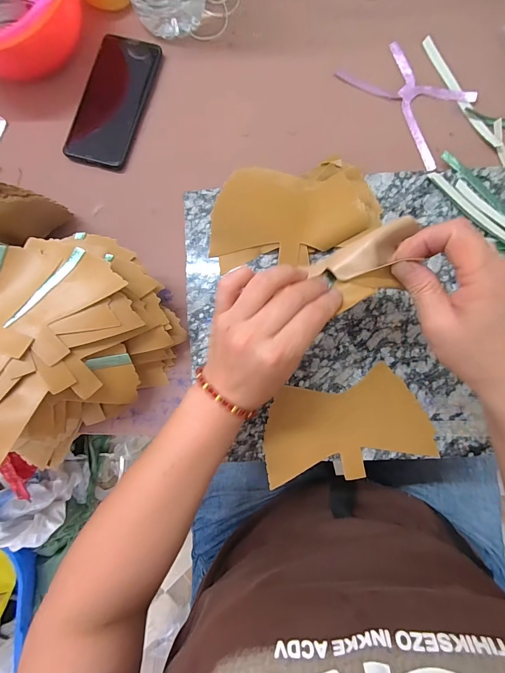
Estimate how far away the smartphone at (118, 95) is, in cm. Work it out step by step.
Edge pixels: (136, 40), (91, 166)
Actual span parallel to the image plane ≈ 16.1 cm
Span in pixels = √((136 - 91)² + (166 - 40)²) = 134 px
Focal length ≈ 330 px
Depth = focal length · actual span / span in pixels = 330 · 16.1 / 134 = 39.6 cm
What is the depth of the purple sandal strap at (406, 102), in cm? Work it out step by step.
Edge pixels: (338, 72), (434, 172)
Actual span parallel to the image plane ≈ 15.9 cm
Span in pixels = √((434 - 338)² + (172 - 72)²) = 139 px
Depth = focal length · actual span / span in pixels = 330 · 15.9 / 139 = 37.7 cm
